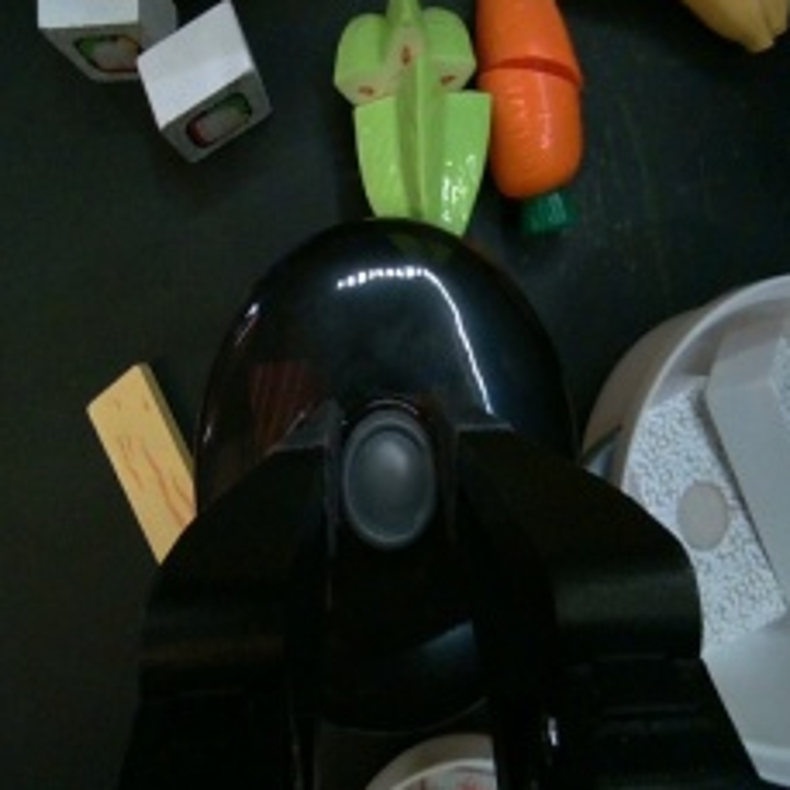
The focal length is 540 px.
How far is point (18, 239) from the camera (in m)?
0.237
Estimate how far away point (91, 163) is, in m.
0.238
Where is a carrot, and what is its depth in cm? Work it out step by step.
Location: (526, 56)
Endpoints: (477, 80), (576, 65)
Span in the image = sqrt((576 - 477)**2 + (80 - 65)**2) = 100 px
Physical span ~ 3.7 cm
Depth = focal length * physical span / span in the image = 540 * 3.7 / 100 = 20.0 cm
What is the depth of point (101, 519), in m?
0.236
